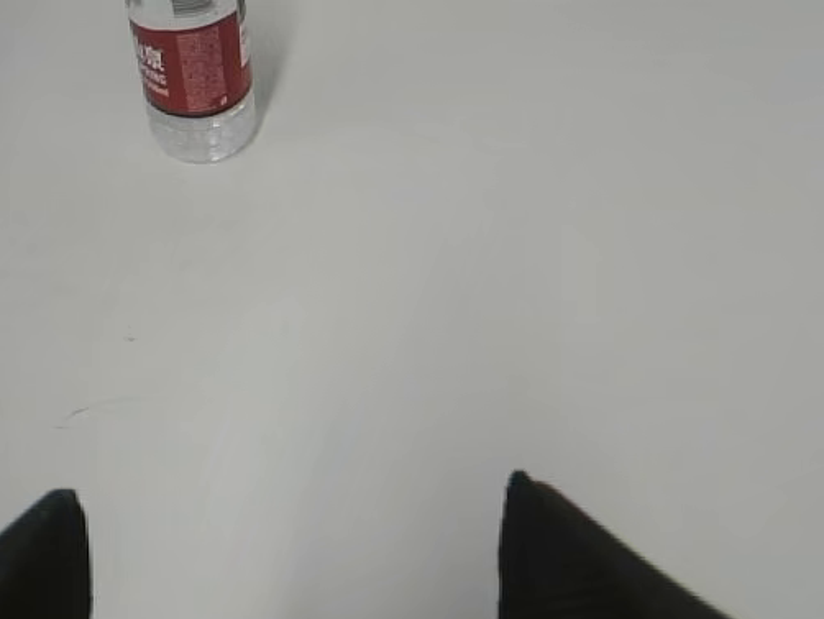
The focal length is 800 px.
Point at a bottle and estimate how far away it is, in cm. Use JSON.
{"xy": [191, 41], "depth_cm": 38.5}
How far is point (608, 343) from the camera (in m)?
0.400
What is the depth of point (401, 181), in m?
0.466
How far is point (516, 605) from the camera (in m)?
0.114
